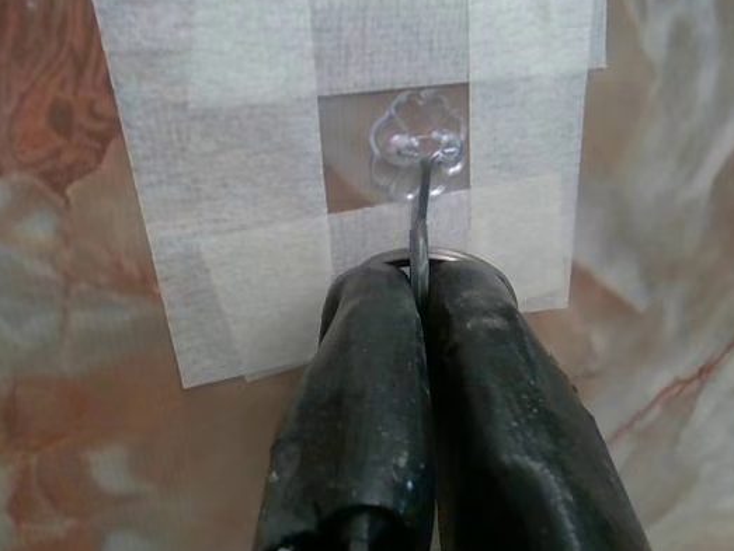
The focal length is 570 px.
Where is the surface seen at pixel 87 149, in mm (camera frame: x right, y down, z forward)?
(-45, -20, 89)

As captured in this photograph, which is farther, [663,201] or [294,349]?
[663,201]

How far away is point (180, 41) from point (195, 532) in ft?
0.334

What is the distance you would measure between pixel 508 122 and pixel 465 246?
0.092ft

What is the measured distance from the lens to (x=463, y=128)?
0.114m

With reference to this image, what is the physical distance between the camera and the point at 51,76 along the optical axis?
0.274 ft

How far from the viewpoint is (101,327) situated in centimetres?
10.1

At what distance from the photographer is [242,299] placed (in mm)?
109

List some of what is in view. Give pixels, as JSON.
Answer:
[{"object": "clear hook", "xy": [411, 166]}, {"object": "metal key ring", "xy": [416, 255]}]

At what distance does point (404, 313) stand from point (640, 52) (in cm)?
9.2

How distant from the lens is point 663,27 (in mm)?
125

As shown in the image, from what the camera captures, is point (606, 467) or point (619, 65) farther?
point (619, 65)

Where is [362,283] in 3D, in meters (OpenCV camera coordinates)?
(-0.001, 0.001, 0.099)

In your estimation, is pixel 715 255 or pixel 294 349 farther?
pixel 715 255

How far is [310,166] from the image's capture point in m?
0.105

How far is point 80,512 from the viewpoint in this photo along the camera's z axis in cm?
11.3

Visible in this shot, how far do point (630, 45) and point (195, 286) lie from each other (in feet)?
0.353

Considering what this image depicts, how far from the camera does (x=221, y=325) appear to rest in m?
0.110
